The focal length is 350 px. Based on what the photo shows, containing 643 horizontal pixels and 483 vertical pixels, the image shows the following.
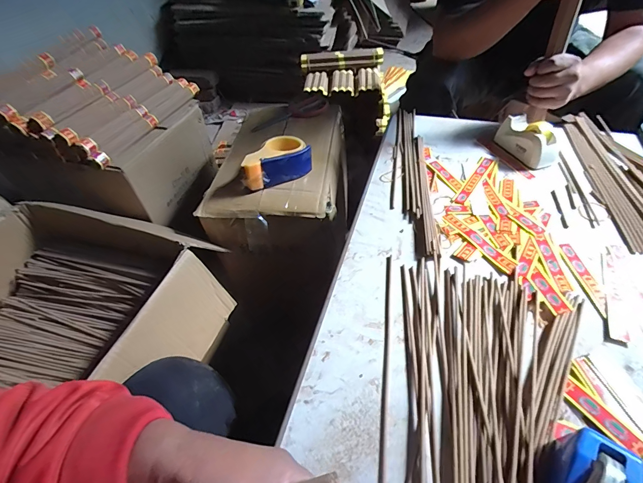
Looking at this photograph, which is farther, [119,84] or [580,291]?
[119,84]

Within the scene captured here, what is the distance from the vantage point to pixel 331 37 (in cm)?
155.9

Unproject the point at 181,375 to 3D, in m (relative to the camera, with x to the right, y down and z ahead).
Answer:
(-0.173, 0.166, 0.432)

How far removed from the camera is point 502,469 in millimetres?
343

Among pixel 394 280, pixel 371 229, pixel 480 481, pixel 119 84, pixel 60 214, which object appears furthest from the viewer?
pixel 119 84

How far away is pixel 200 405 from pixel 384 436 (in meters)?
0.216

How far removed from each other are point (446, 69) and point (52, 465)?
96.5cm

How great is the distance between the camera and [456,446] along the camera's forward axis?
1.181ft

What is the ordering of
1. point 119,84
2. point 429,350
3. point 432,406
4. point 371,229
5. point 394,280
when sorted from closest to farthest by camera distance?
point 432,406 < point 429,350 < point 394,280 < point 371,229 < point 119,84

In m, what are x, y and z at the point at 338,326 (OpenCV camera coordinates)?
(0.023, 0.113, 0.464)

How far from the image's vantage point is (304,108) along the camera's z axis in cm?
89.9

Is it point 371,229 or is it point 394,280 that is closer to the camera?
point 394,280

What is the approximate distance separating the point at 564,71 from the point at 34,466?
872 millimetres

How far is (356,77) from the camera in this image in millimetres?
1314

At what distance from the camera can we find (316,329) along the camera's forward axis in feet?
1.526

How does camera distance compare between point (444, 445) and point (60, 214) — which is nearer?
point (444, 445)

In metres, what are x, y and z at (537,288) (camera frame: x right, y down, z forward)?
(0.292, 0.063, 0.471)

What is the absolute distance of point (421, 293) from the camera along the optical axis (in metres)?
0.485

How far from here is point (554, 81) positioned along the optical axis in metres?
0.636

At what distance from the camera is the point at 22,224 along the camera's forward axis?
72.3 centimetres

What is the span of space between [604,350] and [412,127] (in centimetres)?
52.8

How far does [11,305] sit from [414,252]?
0.784m

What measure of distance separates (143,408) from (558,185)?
687 millimetres
